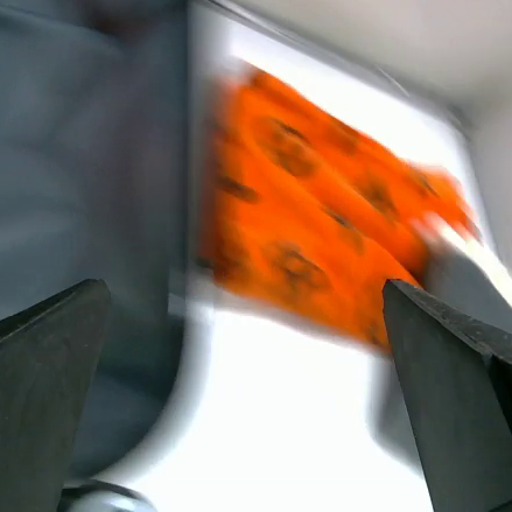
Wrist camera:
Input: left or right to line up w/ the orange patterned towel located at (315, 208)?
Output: Right, judging by the image.
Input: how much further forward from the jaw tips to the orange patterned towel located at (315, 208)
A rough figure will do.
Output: Estimated 21 centimeters.
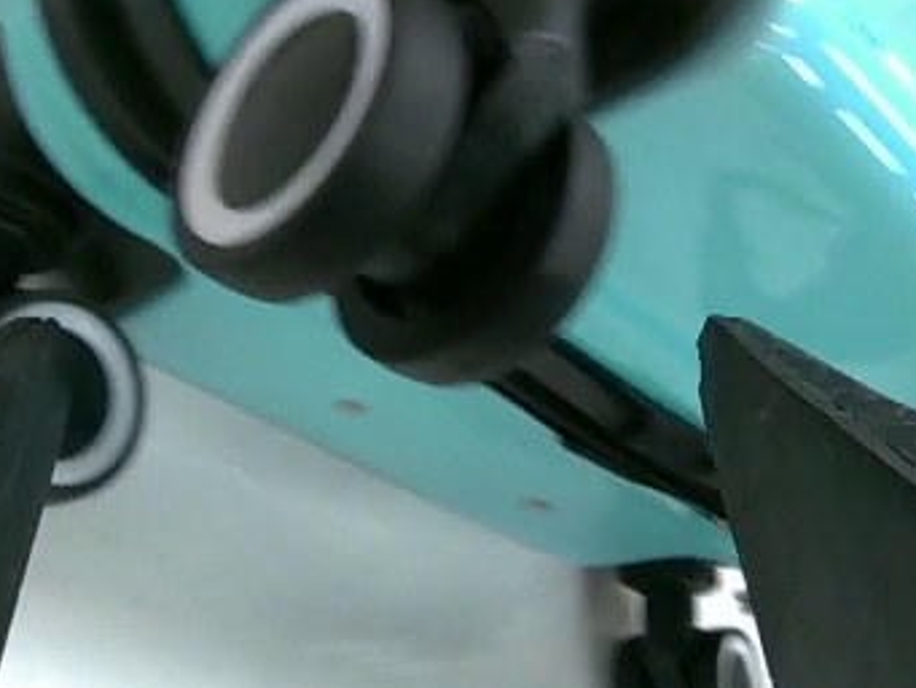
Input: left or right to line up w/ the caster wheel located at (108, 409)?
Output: Left, judging by the image.
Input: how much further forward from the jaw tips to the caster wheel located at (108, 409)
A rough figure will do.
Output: Estimated 5 centimeters.
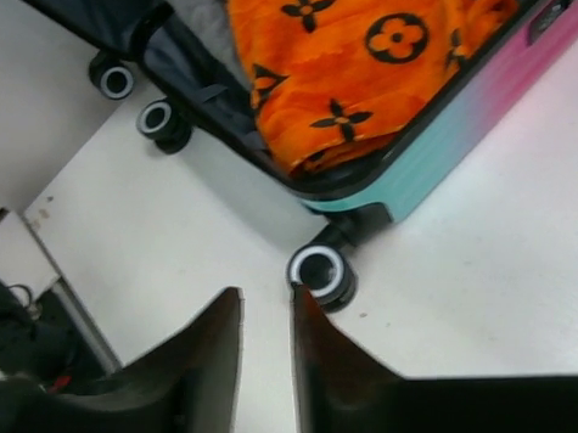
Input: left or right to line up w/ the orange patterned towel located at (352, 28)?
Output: Right, judging by the image.
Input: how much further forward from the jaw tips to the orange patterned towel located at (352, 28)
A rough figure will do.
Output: Estimated 35 centimeters.
